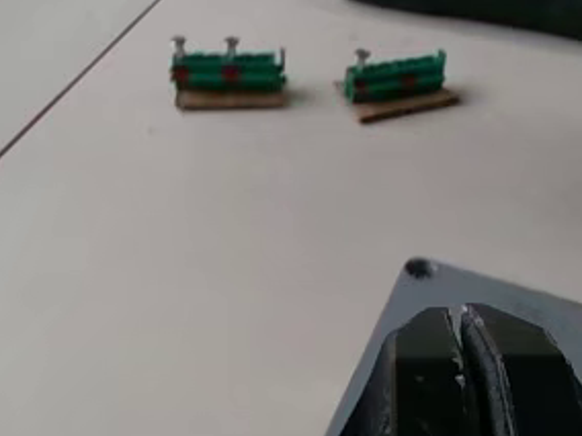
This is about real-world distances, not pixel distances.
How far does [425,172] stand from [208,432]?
14.2 centimetres

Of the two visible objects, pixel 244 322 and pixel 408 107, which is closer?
pixel 244 322

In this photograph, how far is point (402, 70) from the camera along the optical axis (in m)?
0.345

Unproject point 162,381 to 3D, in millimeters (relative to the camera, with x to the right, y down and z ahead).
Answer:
(-38, 49, 242)

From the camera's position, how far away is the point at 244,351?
25.0 cm

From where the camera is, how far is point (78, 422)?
0.232 metres

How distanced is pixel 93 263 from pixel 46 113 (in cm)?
9.2

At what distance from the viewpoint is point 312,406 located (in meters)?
0.235

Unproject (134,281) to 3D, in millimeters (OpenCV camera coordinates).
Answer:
(-51, 21, 273)

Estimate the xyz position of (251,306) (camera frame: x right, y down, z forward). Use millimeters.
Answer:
(-13, 29, 265)

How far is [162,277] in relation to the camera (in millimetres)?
275

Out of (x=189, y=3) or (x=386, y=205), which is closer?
(x=386, y=205)

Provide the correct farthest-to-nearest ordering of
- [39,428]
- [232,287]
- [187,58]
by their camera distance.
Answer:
[187,58] > [232,287] > [39,428]

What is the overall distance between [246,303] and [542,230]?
11.3cm

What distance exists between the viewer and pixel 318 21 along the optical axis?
1.337ft

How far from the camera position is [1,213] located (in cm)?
29.9

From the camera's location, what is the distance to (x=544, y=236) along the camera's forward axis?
29.0 centimetres

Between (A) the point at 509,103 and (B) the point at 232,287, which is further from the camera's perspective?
(A) the point at 509,103

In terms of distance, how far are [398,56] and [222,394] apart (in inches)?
8.12

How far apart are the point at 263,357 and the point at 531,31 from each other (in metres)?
0.245

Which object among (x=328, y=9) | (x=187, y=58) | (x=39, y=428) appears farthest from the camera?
(x=328, y=9)

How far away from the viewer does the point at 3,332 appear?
0.844ft

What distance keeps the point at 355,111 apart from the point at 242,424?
161mm
